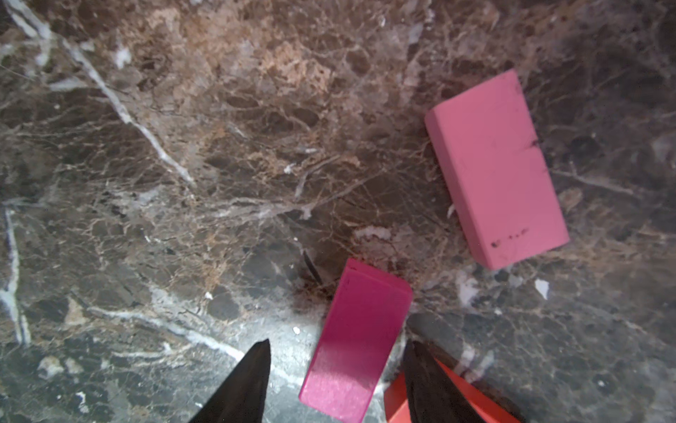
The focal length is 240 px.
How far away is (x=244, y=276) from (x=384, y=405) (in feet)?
0.292

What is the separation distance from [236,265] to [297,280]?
0.101 ft

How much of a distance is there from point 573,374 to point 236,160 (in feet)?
0.571

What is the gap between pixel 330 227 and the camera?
108 mm

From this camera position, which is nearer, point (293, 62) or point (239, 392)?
point (239, 392)

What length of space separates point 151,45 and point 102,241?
92mm

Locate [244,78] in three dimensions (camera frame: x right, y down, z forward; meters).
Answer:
(-0.040, -0.057, 0.104)

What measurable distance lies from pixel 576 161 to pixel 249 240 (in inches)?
5.58

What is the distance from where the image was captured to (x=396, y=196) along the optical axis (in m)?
0.103

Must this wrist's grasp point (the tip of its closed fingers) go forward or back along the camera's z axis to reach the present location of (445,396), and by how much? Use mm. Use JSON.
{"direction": "back", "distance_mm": 30}

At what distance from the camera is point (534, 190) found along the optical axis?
0.273 ft

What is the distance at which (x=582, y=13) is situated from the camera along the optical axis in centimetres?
8.9

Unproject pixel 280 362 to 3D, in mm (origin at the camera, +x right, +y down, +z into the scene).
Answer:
(-27, 67, 118)

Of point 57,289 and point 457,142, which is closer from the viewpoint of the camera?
point 457,142

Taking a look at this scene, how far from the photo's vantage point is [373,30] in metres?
0.097

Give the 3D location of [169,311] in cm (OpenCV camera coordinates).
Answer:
(-8.5, 4.5, 12.1)

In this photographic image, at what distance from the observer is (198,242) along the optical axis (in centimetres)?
11.5

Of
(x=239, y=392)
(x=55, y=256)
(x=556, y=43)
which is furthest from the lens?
(x=55, y=256)

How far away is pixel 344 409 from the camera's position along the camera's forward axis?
101mm

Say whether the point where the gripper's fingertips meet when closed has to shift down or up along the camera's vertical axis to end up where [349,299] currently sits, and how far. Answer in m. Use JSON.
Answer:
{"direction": "up", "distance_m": 0.020}

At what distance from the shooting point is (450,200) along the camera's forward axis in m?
0.101

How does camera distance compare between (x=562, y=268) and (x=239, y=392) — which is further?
(x=562, y=268)

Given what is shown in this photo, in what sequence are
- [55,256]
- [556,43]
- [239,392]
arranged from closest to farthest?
1. [239,392]
2. [556,43]
3. [55,256]

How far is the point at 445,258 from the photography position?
0.104 metres

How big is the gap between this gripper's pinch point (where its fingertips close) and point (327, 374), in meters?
0.013

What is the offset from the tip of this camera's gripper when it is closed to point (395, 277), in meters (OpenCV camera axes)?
(0.026, -0.026, 0.009)
